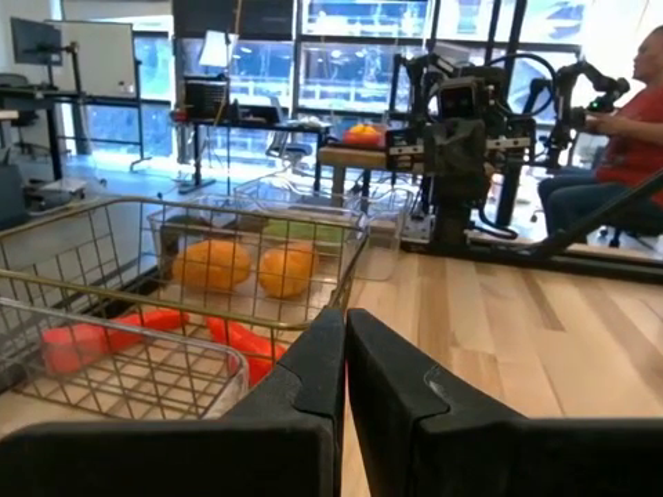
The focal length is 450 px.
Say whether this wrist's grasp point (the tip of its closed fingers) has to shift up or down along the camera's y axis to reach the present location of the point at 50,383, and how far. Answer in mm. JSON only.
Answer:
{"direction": "down", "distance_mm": 95}

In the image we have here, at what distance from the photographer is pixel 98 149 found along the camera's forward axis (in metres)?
4.706

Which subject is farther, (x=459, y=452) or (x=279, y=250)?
(x=279, y=250)

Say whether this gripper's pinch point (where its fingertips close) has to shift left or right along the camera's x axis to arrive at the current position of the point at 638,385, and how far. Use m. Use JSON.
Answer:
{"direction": "right", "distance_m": 0.288}

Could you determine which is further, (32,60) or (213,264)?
(32,60)

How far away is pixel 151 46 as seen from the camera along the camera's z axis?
176.14 inches

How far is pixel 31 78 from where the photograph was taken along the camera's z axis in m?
3.840

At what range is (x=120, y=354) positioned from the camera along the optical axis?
0.413 m

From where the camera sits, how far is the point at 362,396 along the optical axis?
0.280 feet

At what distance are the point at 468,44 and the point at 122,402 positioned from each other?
15.206 feet

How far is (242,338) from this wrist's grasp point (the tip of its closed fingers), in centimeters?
30.7

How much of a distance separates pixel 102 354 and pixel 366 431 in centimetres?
39.2

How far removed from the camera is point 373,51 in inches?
171.29

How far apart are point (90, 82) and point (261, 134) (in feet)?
5.659

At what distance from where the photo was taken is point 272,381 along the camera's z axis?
69 mm

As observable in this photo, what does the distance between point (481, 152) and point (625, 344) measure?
26.9 centimetres

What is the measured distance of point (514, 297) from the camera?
61.6 centimetres

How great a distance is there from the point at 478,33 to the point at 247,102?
2.268 metres

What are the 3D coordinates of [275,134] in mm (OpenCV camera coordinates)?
(-553, -1108, 4335)

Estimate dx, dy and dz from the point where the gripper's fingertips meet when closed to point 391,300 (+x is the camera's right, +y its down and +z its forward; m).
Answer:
(0.073, 0.046, 0.471)

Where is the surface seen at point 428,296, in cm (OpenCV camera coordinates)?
(12.7, 6.3, 59.9)

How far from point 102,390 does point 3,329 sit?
100 mm

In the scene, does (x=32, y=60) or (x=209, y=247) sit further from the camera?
(x=32, y=60)

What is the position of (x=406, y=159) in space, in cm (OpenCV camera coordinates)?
(10.0, -12.0, 61.0)

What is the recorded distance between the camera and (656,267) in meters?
0.742

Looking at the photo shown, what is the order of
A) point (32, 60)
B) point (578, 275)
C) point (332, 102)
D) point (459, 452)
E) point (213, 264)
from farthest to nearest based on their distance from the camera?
point (332, 102)
point (32, 60)
point (578, 275)
point (213, 264)
point (459, 452)

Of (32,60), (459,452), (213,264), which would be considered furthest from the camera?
(32,60)
